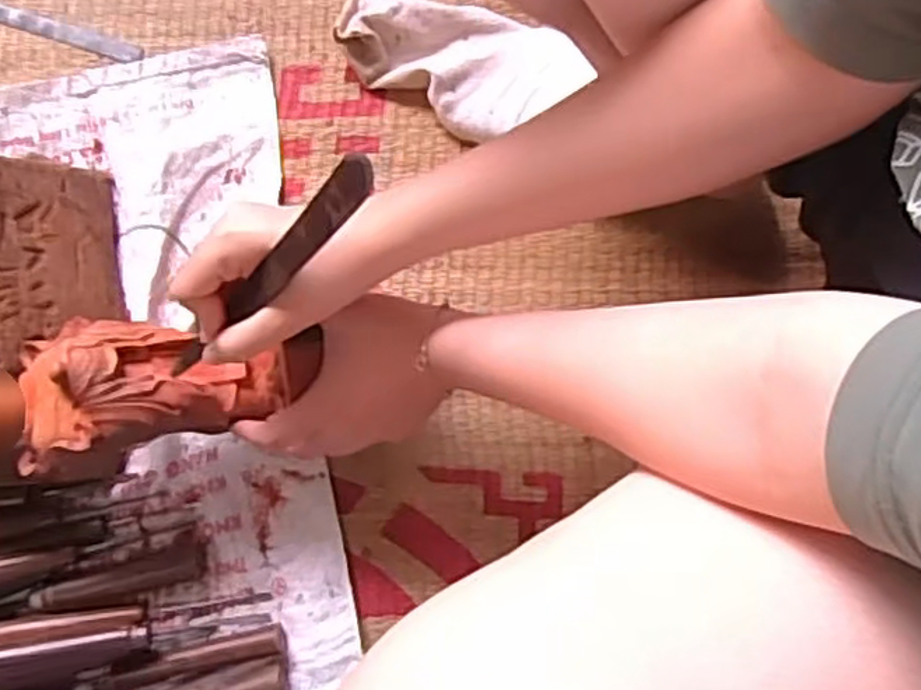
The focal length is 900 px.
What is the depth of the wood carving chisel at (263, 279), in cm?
45.6
